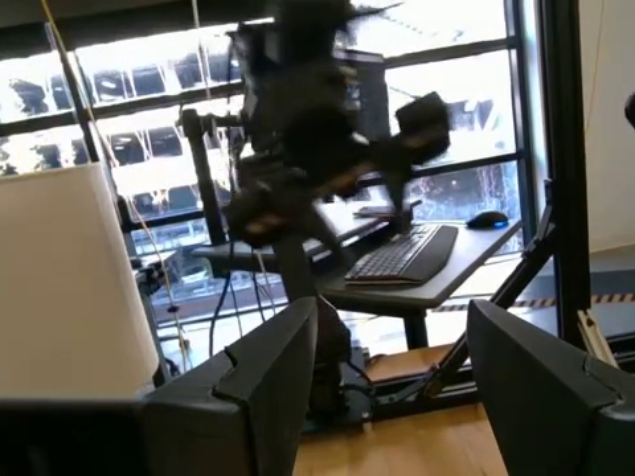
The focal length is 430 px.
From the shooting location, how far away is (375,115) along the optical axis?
138.4 centimetres

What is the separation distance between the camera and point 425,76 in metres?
3.23

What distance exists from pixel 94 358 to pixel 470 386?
479mm

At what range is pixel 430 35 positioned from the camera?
3.14 m

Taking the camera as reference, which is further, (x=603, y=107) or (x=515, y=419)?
(x=603, y=107)

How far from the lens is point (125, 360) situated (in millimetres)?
474

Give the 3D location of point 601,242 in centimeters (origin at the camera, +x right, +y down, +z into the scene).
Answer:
(223.6, 3.6, 318.8)

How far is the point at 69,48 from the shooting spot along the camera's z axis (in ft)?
9.67

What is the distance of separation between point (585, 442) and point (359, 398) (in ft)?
1.93

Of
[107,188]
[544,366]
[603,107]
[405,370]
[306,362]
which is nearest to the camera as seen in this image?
[544,366]

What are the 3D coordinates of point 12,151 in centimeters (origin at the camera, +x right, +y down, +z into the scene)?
(-213.7, -60.9, 316.6)

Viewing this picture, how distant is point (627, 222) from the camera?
3.12m

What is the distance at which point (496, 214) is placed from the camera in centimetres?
123.8

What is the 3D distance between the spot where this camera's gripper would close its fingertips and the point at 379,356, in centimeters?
69.4

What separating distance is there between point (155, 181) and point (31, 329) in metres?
2.94

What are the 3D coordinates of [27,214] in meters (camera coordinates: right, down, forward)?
(-0.263, -0.021, 0.409)

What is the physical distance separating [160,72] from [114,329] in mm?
2941

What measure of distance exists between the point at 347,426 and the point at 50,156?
3.31 metres

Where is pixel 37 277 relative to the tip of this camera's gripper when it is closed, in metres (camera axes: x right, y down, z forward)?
(-0.283, 0.017, 0.317)

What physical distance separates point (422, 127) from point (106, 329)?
37.6 centimetres

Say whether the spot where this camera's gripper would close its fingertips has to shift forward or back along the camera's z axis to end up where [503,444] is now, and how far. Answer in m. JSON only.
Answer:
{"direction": "back", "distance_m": 0.026}

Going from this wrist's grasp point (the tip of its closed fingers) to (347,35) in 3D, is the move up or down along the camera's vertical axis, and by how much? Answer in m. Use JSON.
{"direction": "up", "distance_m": 0.181}

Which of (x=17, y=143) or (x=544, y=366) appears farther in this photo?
(x=17, y=143)

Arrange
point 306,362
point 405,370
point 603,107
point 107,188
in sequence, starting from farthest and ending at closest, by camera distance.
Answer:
point 603,107
point 405,370
point 107,188
point 306,362

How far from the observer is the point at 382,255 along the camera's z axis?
3.483 feet

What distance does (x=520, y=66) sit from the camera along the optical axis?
3.13 m

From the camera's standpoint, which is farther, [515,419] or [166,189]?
[166,189]
